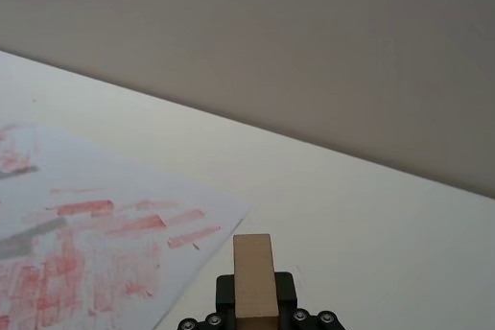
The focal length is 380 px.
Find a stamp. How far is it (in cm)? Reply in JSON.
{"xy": [254, 283], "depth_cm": 15.6}
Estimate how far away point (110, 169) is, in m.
0.342
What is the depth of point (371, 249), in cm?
28.4
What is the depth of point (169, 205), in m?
0.308
